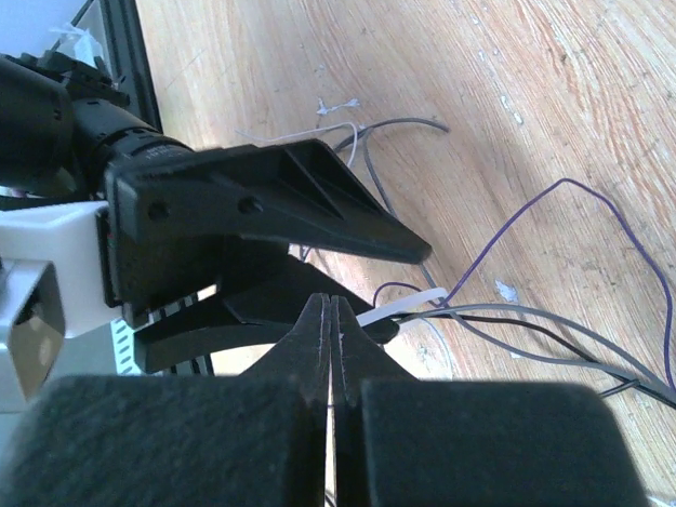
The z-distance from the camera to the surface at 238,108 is 40.4cm.
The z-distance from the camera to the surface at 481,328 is 25.0cm.
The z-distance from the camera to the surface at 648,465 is 19.8cm.
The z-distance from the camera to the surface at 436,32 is 29.9cm.
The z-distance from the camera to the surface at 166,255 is 17.3cm.
